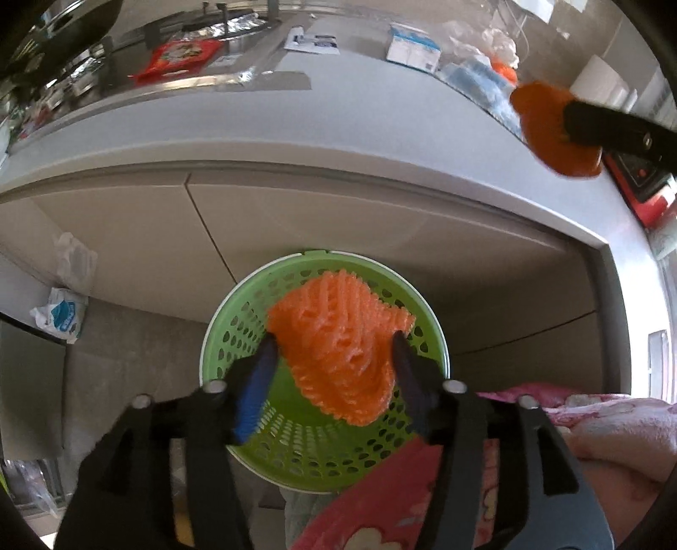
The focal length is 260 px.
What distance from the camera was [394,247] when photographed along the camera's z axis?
278 mm

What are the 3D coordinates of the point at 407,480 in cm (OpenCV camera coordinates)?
(6.0, 16.6, 15.7)

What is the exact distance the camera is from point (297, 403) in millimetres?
453

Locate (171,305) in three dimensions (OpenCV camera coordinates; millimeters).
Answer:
(-496, 91, 684)

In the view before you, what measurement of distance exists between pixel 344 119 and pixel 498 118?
0.708 ft

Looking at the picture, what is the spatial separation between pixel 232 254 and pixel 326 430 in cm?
33.8

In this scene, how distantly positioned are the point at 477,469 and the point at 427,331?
0.846ft

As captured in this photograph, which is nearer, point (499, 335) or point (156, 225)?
point (156, 225)

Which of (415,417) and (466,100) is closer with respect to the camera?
(415,417)

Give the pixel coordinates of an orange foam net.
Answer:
[334,368]

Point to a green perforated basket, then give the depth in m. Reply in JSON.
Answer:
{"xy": [296, 440], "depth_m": 0.334}

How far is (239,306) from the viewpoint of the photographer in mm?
277

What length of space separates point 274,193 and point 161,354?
0.969 m

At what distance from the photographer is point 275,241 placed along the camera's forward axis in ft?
0.939

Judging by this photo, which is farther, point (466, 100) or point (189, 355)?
point (189, 355)

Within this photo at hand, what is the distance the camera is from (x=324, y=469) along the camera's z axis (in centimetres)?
23.8

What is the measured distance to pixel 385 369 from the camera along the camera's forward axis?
0.361 ft

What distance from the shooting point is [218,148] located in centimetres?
15.0

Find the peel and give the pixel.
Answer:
(546,122)

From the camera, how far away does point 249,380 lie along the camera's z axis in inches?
3.15
